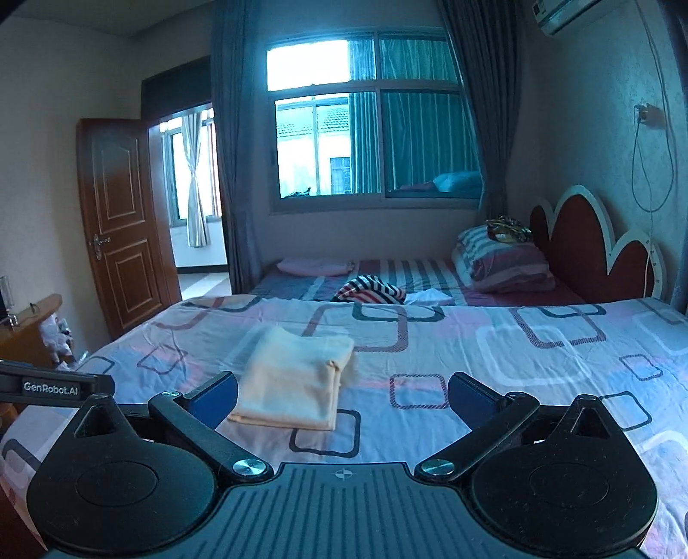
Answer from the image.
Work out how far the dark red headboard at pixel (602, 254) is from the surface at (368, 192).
1.66 m
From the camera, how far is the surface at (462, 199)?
2.19 m
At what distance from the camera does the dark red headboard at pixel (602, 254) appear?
1.22 m
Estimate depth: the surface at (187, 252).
3.97 m
